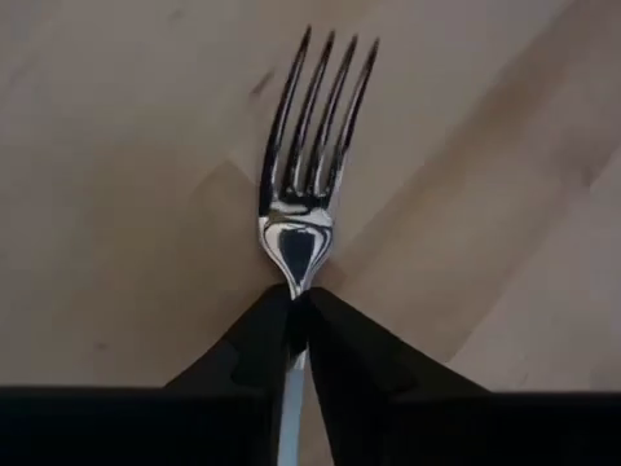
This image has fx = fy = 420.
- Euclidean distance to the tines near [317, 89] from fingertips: 2 inches.
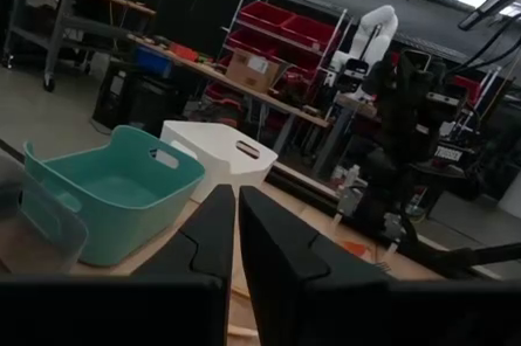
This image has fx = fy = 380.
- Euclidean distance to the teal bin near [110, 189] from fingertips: 16 inches.
